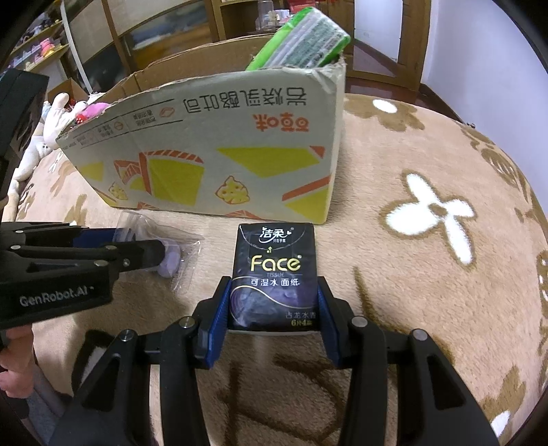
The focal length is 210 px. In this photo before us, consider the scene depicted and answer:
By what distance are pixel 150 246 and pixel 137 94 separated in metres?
0.091

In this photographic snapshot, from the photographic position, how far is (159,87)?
0.238ft

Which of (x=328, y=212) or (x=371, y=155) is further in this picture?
(x=371, y=155)

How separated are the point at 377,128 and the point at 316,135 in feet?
0.554

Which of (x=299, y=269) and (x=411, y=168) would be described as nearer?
(x=299, y=269)

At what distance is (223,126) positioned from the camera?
0.302 feet

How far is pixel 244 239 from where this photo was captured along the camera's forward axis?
0.123 m

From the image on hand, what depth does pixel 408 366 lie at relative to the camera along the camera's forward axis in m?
0.053

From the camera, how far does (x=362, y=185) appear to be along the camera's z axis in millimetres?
165

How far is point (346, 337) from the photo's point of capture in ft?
0.228

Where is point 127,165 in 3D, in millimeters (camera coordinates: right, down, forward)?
(-110, -47, 127)

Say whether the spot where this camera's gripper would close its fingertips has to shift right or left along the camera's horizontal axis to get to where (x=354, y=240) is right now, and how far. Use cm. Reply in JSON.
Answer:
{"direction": "right", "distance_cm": 5.7}

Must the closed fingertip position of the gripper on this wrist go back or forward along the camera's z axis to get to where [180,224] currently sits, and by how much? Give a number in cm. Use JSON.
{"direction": "forward", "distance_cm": 3.8}

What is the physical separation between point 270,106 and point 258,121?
10 mm

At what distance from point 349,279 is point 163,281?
13.2 centimetres

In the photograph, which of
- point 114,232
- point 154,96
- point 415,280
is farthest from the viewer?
point 114,232

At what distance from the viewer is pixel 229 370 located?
106 millimetres

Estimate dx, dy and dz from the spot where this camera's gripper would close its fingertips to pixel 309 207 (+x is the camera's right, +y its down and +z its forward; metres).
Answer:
(0.023, -0.050, 0.007)

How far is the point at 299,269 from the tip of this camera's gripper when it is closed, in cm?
2.8

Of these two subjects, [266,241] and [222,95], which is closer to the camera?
[222,95]

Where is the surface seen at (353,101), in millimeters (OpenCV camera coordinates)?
(112, -176, 241)

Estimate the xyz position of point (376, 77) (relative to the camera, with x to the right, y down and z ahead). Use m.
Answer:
(0.891, -1.290, 1.306)

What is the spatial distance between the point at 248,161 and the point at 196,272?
0.085 metres

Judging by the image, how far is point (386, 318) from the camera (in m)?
0.108

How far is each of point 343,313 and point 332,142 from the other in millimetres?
78

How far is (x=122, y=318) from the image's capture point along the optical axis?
0.414 ft

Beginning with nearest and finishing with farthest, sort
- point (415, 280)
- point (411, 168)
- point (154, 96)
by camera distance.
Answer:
point (154, 96) < point (415, 280) < point (411, 168)
